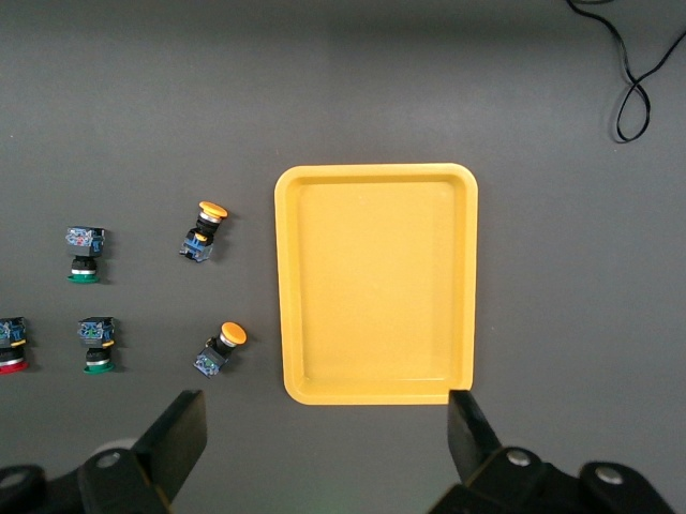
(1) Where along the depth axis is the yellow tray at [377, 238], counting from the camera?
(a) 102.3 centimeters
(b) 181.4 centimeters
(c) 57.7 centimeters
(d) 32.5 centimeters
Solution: (c)
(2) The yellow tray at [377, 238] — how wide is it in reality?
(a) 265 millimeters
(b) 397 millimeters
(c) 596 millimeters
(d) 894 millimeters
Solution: (a)
